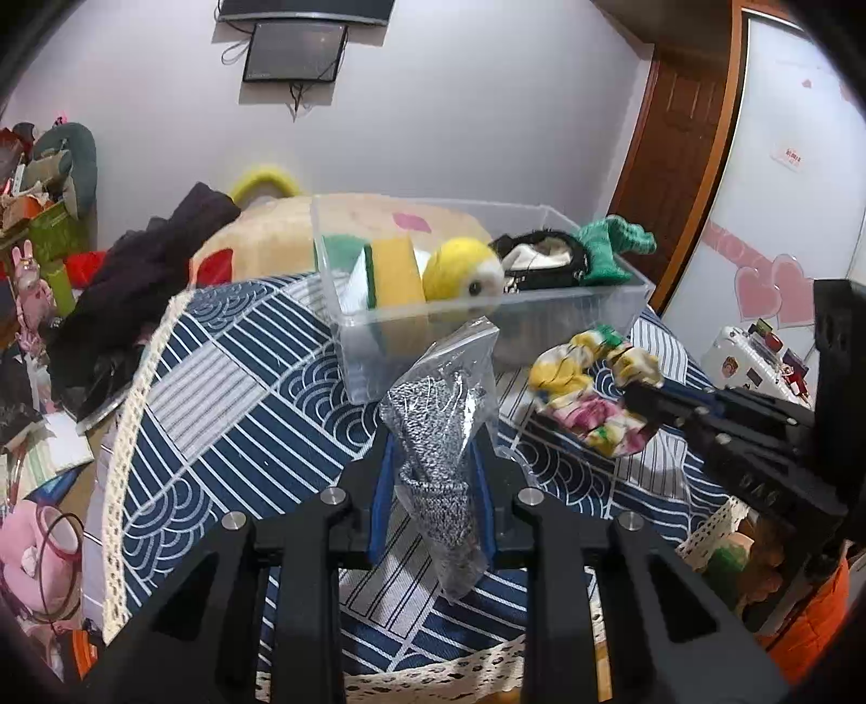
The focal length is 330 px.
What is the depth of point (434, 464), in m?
0.100
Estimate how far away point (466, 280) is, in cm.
17.2
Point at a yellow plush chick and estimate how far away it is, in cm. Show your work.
Position in the image: (463, 274)
Opposite edges: (423, 272), (501, 264)
Apparent size = √((501 - 423)² + (272 - 264)²) = 78 px
Physical size ≈ 4.3 cm
Distance = focal length × physical size / apparent size = 330 × 4.3 / 78 = 18.2 cm
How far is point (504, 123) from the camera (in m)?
1.441
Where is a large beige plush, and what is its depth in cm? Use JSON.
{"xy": [271, 233], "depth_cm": 50.6}
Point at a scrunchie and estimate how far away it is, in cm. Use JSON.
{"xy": [590, 396], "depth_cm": 16.6}
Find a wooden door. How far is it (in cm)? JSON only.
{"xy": [682, 163], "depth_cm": 135.1}
